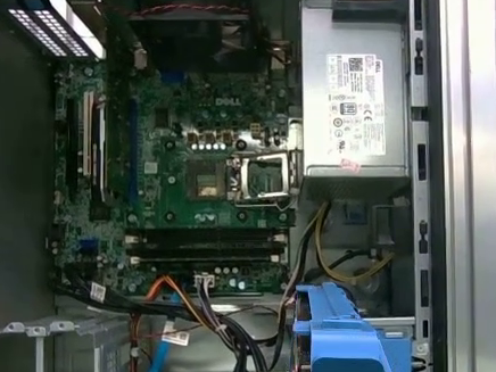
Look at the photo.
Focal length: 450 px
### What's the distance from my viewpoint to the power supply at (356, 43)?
That's 341 mm.

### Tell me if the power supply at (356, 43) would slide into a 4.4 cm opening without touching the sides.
No

